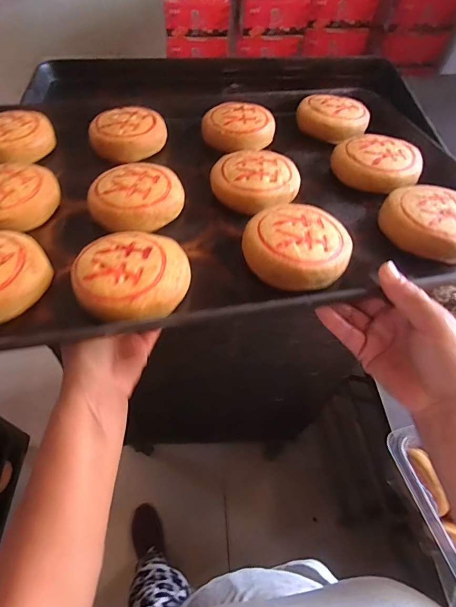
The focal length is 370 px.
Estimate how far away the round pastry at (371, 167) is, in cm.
45.7
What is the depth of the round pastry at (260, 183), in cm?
42.7
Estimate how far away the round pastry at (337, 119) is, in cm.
51.9
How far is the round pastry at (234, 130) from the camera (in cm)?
50.2
